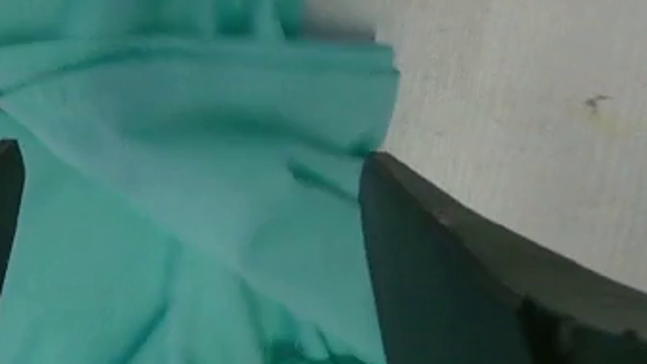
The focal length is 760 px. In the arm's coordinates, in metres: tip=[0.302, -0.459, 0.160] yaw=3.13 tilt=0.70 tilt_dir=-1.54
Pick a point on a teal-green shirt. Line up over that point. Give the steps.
Teal-green shirt: pixel (159, 52)
Going straight down, the gripper lands at: (217, 59)
Error right in the picture ~ -0.021 m
Error up in the picture ~ 0.002 m
Picture right, in the arm's axes = (cos(yaw), sin(yaw)) = (cos(3.13), sin(3.13)) = (-1.000, 0.012)
Picture up, in the arm's axes = (-sin(yaw), cos(yaw)) = (-0.012, -1.000)
Move = error right * picture right + error up * picture up = -0.021 * (-1.000, 0.012) + 0.002 * (-0.012, -1.000) = (0.021, -0.002) m
Goal = tip + move = (0.302, -0.459) + (0.021, -0.002) = (0.323, -0.461) m
Distance to move = sqrt(0.021**2 + (-0.002)**2) = 0.021 m
Lined up already (within 0.02 m)? 0.021 >= 0.02, so no
